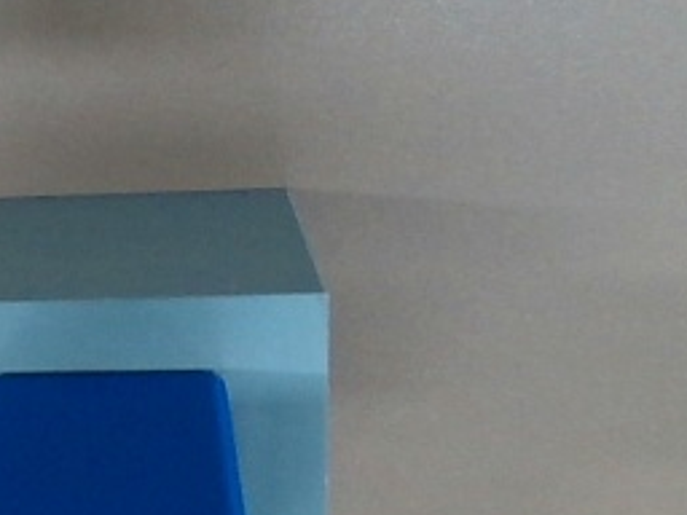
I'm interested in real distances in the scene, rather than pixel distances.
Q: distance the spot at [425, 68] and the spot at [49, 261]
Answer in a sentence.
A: It's about 10.6 cm.
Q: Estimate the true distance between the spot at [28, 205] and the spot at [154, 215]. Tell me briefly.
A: roughly 3.4 cm
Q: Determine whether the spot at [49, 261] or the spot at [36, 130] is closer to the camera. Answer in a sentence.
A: The spot at [49, 261] is closer to the camera.
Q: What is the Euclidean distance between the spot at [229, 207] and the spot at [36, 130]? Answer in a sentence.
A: I'd say 5.3 cm.
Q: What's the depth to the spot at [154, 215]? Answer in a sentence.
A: Its depth is about 23.2 cm.
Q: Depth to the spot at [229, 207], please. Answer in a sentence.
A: It's about 24.0 cm away.
